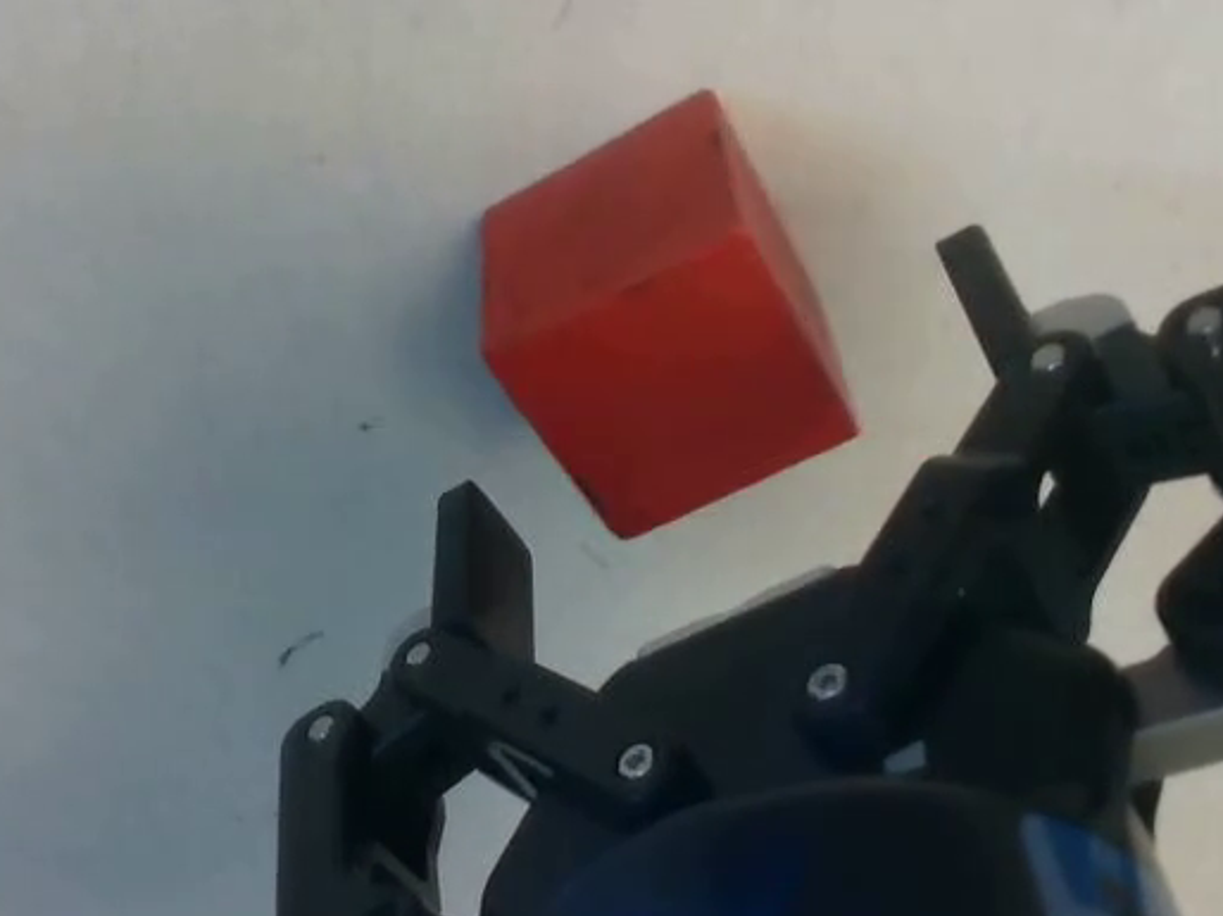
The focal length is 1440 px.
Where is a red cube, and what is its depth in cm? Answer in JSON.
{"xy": [665, 312], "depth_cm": 23.5}
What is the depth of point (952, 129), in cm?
26.9
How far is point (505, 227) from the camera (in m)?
0.269
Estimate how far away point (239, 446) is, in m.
0.314
